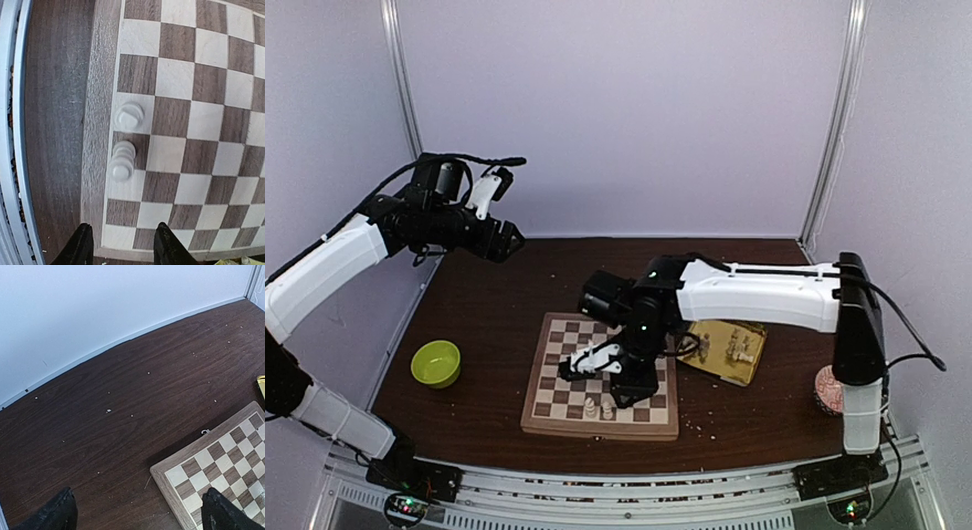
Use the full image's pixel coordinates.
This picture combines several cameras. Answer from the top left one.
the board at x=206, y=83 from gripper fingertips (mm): 123
